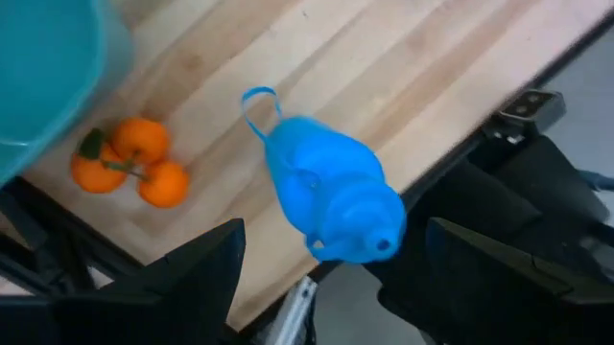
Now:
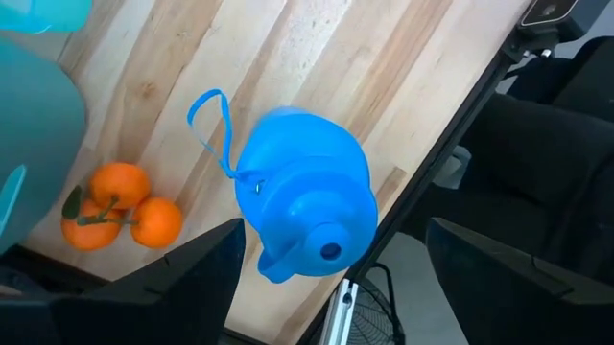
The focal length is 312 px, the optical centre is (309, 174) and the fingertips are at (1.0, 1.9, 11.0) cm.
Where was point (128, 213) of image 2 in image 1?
[137, 165]
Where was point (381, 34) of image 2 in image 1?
[400, 83]
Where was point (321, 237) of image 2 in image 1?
[378, 235]
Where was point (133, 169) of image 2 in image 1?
[160, 130]
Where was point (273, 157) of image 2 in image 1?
[319, 163]
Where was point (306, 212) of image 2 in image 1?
[362, 214]
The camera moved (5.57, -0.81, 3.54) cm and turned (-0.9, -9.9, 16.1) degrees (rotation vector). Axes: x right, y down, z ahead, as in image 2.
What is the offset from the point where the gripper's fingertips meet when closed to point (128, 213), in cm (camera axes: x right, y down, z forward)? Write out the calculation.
Same point in image 1: (137, 165)
Lens distortion: small
Without the rotation = (137, 165) rotated by (0.9, 9.9, -16.1) degrees = (204, 198)
Parallax in x = 204 - 128 = 76 px
Pixels from centre = 204 - 309 = -105 px
Depth = (focal length * move right - pixels from centre * move ahead) / parallax = (312 * 5.57 - (-105) * 3.54) / 76 = (1737.84 - (-371.7)) / 76 = 2109.54 / 76 = 27.8 cm
Right of the camera: about -16.4 cm
Down from the camera: about 3.5 cm
Offset = (right, down, depth) - fingertips = (-16.4, 3.5, 27.8) - (1.0, 1.9, 11.0) = (-17.4, 1.6, 16.8) cm
Is that point where the fingertips would close? no
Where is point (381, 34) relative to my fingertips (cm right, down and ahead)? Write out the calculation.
Same point in image 1: (400, 83)
Lens distortion: small
Without the rotation = (400, 83) rotated by (0.9, 9.9, -16.1) degrees = (430, 41)
Parallax in x = 430 - 381 = 49 px
Pixels from centre = 430 - 309 = 121 px
Depth = (focal length * move right - pixels from centre * move ahead) / parallax = (312 * 5.57 - 121 * 3.54) / 49 = (1737.84 - 428.34) / 49 = 1309.5 / 49 = 26.7 cm
Right of the camera: about 6.2 cm
Down from the camera: about -12.2 cm
Offset = (right, down, depth) - fingertips = (6.2, -12.2, 26.7) - (1.0, 1.9, 11.0) = (5.2, -14.1, 15.7) cm
Is that point where the fingertips would close? no
